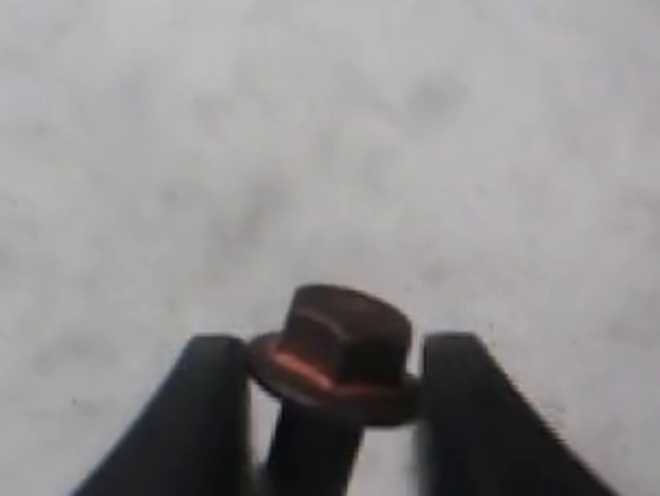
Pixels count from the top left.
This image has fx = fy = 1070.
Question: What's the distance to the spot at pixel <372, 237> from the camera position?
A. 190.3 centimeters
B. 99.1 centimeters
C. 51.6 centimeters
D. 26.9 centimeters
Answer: D

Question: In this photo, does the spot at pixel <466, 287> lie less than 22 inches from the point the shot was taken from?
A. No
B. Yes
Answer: B

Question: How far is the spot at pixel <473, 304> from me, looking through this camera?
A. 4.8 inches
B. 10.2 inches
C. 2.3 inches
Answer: B

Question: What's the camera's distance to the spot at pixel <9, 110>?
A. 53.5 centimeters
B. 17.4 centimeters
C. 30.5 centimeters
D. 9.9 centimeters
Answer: C

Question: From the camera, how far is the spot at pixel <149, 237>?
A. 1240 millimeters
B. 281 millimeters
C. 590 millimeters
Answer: B

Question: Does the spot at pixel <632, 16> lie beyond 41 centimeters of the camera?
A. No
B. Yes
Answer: A

